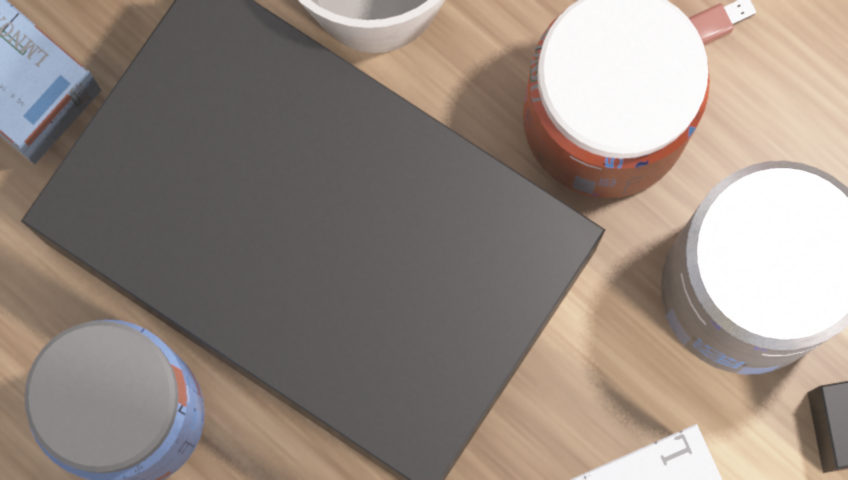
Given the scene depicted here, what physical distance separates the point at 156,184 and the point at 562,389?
0.196 meters

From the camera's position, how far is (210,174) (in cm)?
94.9

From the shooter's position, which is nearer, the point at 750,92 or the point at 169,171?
the point at 169,171

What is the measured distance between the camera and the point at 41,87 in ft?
3.223

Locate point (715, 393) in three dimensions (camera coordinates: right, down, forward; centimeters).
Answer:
(12.5, 6.6, 100.0)

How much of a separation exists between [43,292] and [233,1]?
6.13 inches

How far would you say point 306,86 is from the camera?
954 millimetres

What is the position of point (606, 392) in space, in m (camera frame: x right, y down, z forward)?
(0.078, 0.065, 1.001)

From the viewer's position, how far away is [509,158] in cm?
101.6

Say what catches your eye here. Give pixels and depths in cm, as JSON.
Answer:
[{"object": "jar", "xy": [615, 95], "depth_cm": 92.1}, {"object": "can", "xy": [761, 268], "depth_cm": 89.7}]

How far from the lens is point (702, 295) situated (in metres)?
0.898

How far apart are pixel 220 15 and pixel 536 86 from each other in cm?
13.4

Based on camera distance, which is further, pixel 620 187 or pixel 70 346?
pixel 620 187

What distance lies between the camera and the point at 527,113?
3.206 ft

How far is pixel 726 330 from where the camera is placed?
898 millimetres

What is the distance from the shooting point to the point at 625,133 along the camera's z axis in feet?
3.013
